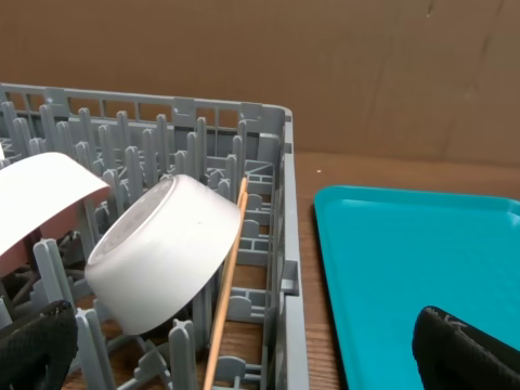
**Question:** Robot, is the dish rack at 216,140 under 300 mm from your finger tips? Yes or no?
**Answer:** no

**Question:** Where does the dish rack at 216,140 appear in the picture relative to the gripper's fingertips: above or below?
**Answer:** above

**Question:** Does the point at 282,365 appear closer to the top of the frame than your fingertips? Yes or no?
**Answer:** no

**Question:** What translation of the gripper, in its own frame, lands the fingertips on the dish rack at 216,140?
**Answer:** left 45 mm, down 81 mm, forward 427 mm

